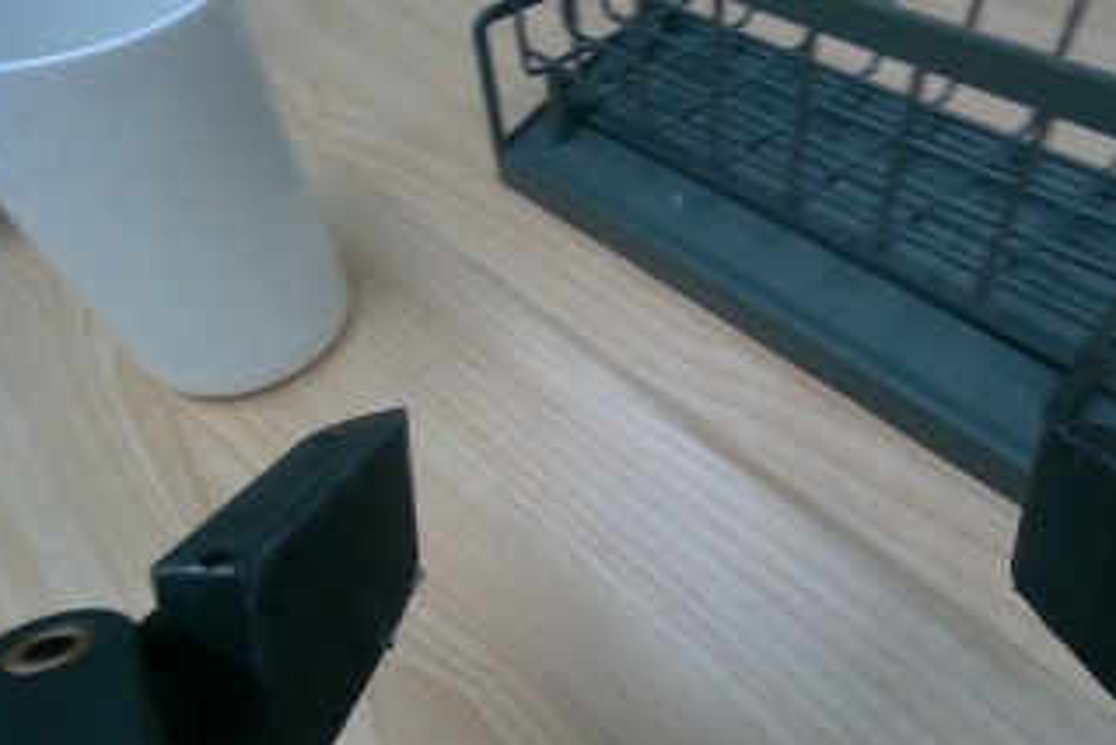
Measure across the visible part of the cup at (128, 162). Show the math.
Real size ≈ 6.8 cm
Edge pixels: (37, 242), (253, 54)
Size in pixels = sqrt((253 - 37)^2 + (242 - 54)^2) = 286 px
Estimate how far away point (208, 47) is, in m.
0.163
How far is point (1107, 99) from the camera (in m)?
0.128
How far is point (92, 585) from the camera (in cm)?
18.8
